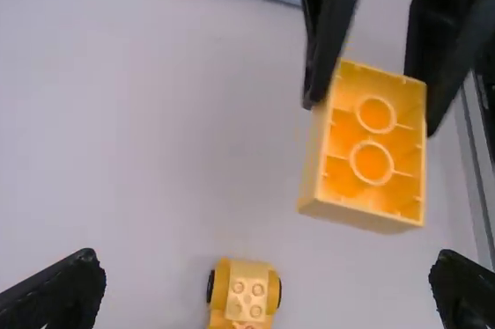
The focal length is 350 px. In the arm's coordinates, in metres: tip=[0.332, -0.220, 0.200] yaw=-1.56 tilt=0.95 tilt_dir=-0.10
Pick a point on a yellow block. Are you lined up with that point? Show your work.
Yellow block: at (363, 180)
Spot straight below the gripper: (227, 304)
Error right in the picture ~ 0.025 m
Error up in the picture ~ 0.022 m
Picture right, in the arm's axes = (cos(yaw), sin(yaw)) = (cos(-1.56), sin(-1.56)) = (0.011, -1.000)
Picture up, in the arm's axes = (-sin(yaw), cos(yaw)) = (1.000, 0.011)
Move = error right * picture right + error up * picture up = 0.025 * (0.011, -1.000) + 0.022 * (1.000, 0.011) = (0.022, -0.025) m
Target = tip + move = (0.332, -0.220) + (0.022, -0.025) = (0.354, -0.245) m
Length of the move = sqrt(0.022**2 + (-0.025)**2) = 0.033 m
Lined up (within 0.02 m)? 0.033 >= 0.02, so no
